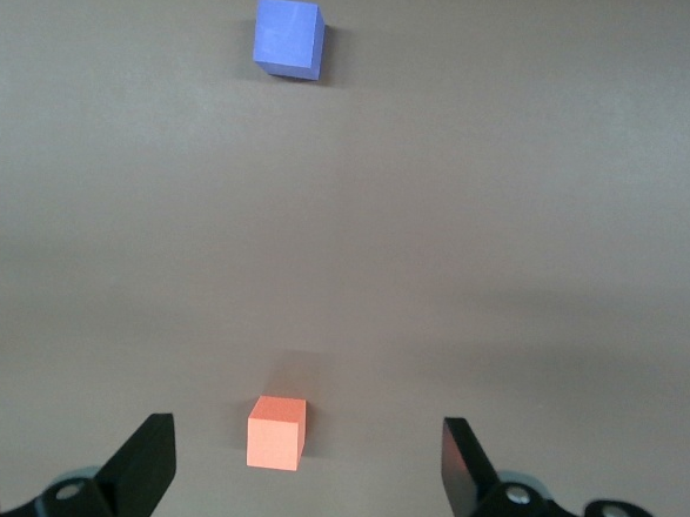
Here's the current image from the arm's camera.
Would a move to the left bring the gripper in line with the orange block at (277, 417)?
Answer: Yes.
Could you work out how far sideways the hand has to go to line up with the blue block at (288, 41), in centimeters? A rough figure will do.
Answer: Left: 4 cm.
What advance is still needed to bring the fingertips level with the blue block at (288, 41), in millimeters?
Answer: 314 mm.
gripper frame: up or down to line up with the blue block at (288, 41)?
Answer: Up.
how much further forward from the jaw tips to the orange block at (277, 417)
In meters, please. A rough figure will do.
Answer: 0.36 m.
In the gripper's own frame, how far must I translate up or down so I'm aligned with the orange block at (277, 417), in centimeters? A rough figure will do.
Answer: Down: 17 cm.
